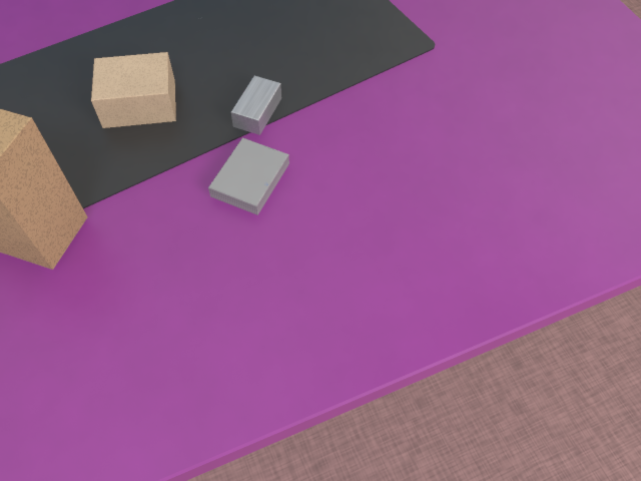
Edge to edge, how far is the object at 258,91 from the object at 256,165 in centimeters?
2
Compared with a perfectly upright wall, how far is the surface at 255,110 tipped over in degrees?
89
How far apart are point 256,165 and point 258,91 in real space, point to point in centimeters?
9
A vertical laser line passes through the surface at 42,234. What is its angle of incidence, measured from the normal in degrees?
90
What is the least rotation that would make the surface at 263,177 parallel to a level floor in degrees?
0
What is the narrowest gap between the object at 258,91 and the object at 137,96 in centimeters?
6
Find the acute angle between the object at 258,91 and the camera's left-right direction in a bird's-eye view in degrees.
69
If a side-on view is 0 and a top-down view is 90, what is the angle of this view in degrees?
58
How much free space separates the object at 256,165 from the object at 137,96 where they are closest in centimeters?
8
